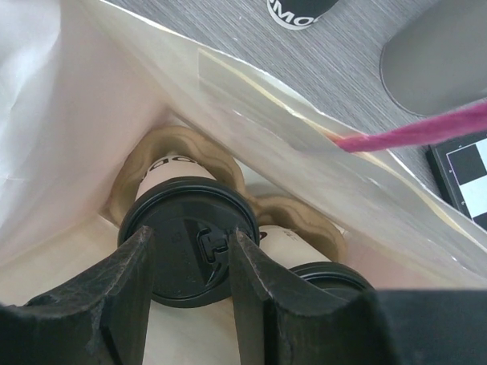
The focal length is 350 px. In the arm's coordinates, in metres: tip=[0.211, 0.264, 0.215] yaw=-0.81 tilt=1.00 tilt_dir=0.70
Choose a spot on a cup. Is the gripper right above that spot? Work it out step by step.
Cup: pixel (293, 19)
Where the gripper would land: (176, 239)
Offset right in the picture ≈ 0.120 m
Offset up in the picture ≈ 0.226 m
Picture right, in the arm's axes = (cos(yaw), sin(yaw)) = (cos(-0.81), sin(-0.81)) = (0.689, -0.724)
Picture up, in the arm's axes = (-sin(yaw), cos(yaw)) = (0.724, 0.689)
Move = offset right × picture right + offset up × picture up = 0.120 × (0.689, -0.724) + 0.226 × (0.724, 0.689) = (0.246, 0.069) m
New position = tip + move = (0.211, 0.264) + (0.246, 0.069) = (0.457, 0.333) m
Distance to move = √(0.246² + 0.069²) = 0.255 m
Lined up (within 0.02 m)? 0.255 ≥ 0.02, so no
